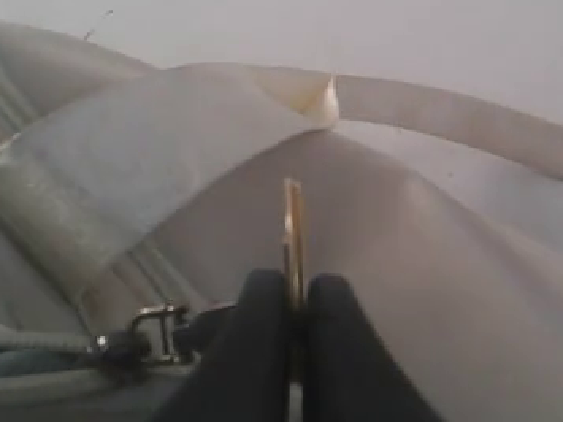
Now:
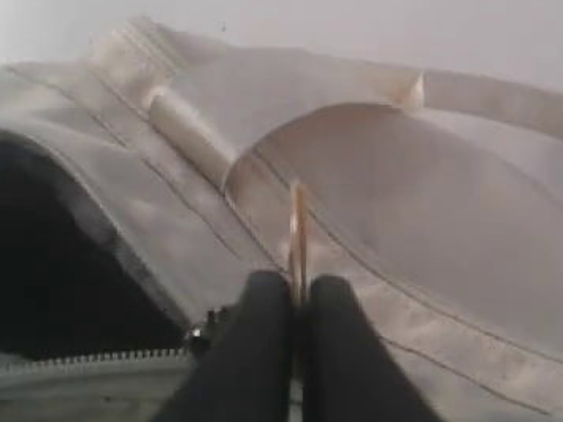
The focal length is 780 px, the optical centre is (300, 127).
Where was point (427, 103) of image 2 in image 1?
[343, 115]
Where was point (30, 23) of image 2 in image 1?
out of view
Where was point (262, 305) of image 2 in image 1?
on the gripper
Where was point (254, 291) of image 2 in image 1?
on the gripper
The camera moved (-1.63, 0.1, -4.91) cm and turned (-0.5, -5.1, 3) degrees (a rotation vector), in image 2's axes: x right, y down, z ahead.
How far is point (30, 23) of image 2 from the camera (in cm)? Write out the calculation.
In image 1: out of view, so can't triangulate
Estimated depth ≈ 47.1 cm
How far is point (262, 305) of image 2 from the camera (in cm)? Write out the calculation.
In image 1: it moves with the camera, so can't triangulate
Estimated depth ≈ 10.3 cm
